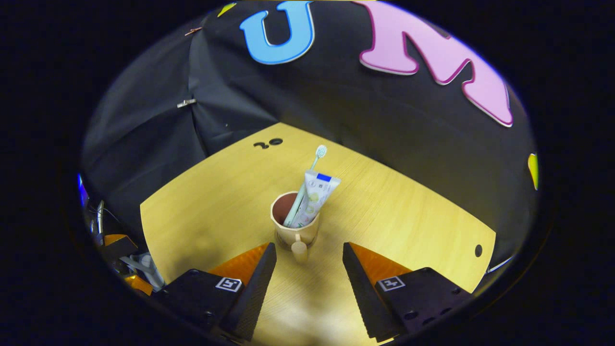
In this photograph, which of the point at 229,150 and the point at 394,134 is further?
the point at 229,150

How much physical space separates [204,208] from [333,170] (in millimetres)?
397

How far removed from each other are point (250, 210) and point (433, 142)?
0.494m

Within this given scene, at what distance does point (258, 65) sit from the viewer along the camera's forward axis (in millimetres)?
406

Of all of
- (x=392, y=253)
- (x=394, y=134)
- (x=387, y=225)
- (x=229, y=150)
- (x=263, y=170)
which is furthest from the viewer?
(x=229, y=150)

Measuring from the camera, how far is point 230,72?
49.8 centimetres

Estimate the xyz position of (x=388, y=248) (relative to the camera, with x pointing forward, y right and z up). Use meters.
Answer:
(0.266, 0.174, -0.174)

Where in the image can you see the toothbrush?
(296,207)

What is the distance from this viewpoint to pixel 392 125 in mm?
330

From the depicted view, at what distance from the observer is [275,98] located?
1.803 feet

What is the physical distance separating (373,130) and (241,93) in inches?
25.39

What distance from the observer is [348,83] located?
31.1 centimetres

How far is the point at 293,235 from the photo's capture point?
0.712ft

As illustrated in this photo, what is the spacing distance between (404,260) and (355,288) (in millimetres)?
256

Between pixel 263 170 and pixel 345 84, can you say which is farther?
pixel 263 170

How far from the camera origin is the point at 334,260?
25.8 cm

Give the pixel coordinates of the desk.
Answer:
[408,216]

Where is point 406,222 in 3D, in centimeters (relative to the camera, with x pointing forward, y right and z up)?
(31.0, 24.6, -12.6)

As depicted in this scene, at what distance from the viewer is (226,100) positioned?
64.1cm
